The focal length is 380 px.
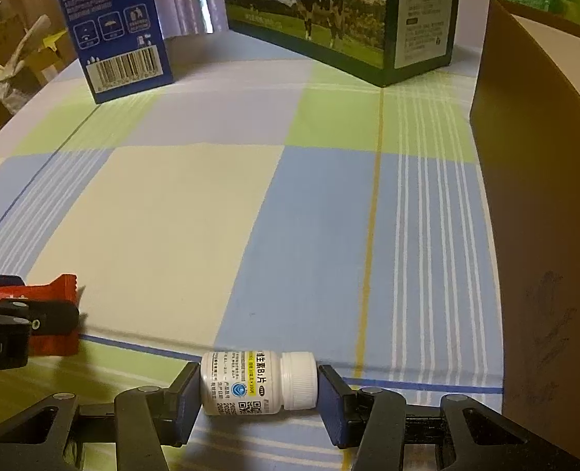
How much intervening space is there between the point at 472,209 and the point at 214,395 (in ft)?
0.665

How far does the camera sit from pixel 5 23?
2.675ft

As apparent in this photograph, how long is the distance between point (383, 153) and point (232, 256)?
0.141 m

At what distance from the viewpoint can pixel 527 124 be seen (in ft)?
0.564

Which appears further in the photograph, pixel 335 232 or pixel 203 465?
pixel 335 232

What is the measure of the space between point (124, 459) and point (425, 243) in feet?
0.662

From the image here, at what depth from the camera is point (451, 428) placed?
0.234 ft

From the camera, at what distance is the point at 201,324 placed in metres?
0.192

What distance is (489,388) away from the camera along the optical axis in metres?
0.160

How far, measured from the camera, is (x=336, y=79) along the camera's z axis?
369 mm

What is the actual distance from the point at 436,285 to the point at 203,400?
13.8 centimetres

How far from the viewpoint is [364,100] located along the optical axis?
33.6cm

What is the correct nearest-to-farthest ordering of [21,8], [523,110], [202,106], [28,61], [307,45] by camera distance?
1. [523,110]
2. [202,106]
3. [307,45]
4. [28,61]
5. [21,8]

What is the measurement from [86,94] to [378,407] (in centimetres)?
46.0

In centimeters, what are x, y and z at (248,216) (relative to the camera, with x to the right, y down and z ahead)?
(-2.6, -1.2, 24.2)

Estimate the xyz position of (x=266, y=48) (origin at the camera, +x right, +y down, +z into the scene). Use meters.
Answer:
(-0.024, -0.231, 0.437)

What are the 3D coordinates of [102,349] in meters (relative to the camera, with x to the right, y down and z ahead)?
(-0.099, 0.059, 0.183)

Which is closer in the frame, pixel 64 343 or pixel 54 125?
pixel 64 343

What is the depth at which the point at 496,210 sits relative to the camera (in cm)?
22.3

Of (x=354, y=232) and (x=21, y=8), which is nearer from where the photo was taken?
(x=354, y=232)

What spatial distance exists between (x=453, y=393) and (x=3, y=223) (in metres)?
0.339

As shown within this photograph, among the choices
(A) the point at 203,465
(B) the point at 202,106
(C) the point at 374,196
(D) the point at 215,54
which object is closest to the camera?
(A) the point at 203,465

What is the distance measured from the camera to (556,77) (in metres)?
0.131
